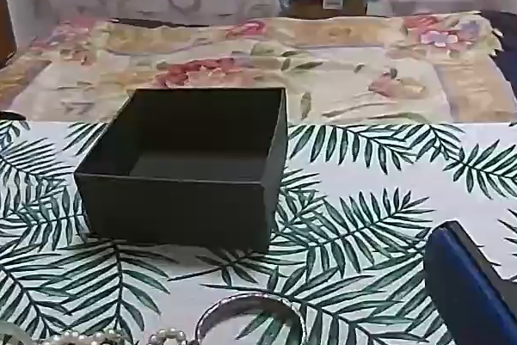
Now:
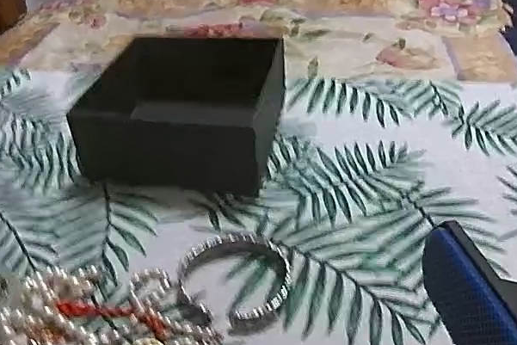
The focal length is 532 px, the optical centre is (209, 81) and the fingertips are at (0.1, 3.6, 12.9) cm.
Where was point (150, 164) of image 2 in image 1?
[159, 222]
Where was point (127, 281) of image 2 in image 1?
[145, 342]
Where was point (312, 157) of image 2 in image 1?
[318, 208]
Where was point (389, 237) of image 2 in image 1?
[398, 287]
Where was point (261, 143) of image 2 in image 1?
[268, 199]
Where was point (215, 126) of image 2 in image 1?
[223, 184]
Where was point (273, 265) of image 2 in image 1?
[286, 320]
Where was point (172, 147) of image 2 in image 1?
[181, 206]
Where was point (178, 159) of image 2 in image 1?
[186, 216]
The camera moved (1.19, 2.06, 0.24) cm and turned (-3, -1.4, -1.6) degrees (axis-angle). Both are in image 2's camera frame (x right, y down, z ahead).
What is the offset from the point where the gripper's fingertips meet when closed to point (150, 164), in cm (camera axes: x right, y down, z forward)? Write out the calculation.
Same point in image 1: (159, 222)
Lens distortion: too large to triangulate
Depth ≈ 34.7 cm
Right of the camera = (x − centre x) × depth ÷ focal length = (150 − 209) × 34.7 ÷ 532 = -3.8 cm
Down from the camera = (y − centre y) × depth ÷ focal length = (164 − 81) × 34.7 ÷ 532 = 5.4 cm
Offset = (right, down, depth) − fingertips = (-3.8, 5.4, 34.7) − (0.1, 3.6, 12.9) = (-3.9, 1.8, 21.8) cm
Between the fingers? no
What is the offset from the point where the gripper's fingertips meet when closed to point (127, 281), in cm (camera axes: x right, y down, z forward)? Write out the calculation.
Same point in image 1: (145, 342)
Lens distortion: too large to triangulate
Depth ≈ 28.3 cm
Right of the camera ≈ -4.6 cm
Down from the camera ≈ 11.3 cm
Offset = (right, down, depth) − fingertips = (-4.6, 11.3, 28.3) − (0.1, 3.6, 12.9) = (-4.7, 7.7, 15.4) cm
Between the fingers? no
